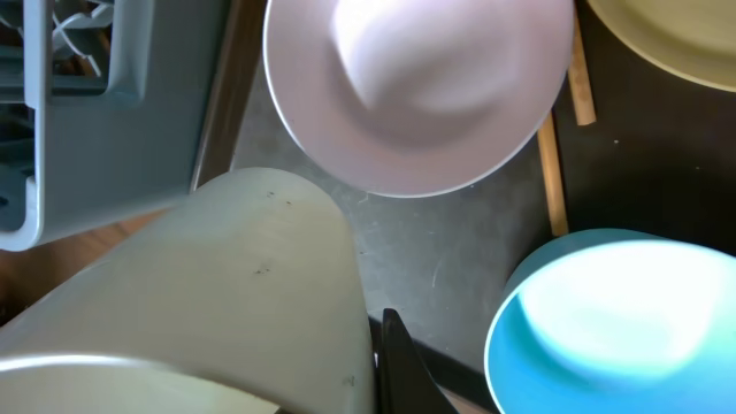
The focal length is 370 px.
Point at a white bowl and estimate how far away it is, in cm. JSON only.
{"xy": [415, 82], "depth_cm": 18.9}
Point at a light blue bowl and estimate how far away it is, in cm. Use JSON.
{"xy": [612, 339], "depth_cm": 19.9}
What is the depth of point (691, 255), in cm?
16.3
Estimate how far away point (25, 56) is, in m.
0.128
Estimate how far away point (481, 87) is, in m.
0.179
